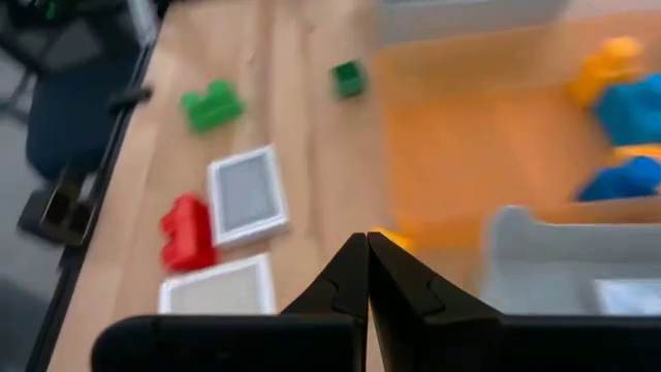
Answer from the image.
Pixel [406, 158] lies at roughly 326 mm from the camera.
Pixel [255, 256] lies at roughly 273 mm from the camera.
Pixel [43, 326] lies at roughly 287 mm from the camera.
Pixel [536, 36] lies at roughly 318 mm from the camera.
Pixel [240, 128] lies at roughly 380 mm from the camera.
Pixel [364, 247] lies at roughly 90 mm from the camera.
